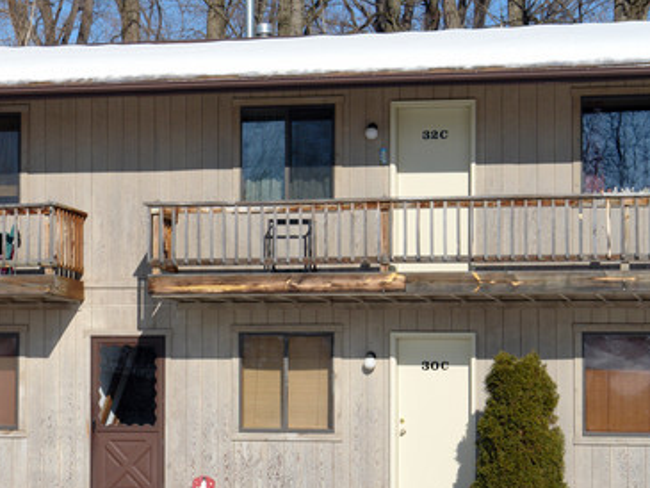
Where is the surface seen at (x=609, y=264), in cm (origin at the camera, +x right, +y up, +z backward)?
(347, -25, -1782)

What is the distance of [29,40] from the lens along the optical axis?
36514mm

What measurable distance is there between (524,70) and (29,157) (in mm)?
6742

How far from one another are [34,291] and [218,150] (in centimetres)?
313

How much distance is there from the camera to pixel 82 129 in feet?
63.4

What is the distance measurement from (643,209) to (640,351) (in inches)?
71.1

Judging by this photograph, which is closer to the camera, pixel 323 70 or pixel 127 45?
pixel 323 70

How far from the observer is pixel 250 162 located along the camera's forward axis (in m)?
19.1

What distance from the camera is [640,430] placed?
59.0 feet

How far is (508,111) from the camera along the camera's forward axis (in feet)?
61.2

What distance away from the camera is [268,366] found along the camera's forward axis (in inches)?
739

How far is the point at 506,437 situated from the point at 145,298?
16.6 feet

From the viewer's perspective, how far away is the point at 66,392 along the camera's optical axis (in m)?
18.9

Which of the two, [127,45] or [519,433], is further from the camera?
[127,45]

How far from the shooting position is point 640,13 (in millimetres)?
28482

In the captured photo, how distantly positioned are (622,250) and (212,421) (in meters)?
5.63

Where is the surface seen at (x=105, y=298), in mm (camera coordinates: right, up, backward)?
(-2912, -722, -19065)

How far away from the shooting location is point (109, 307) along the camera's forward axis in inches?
749

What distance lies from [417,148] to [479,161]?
0.85 meters

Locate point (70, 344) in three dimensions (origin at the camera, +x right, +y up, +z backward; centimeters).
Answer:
(-338, -134, -1900)
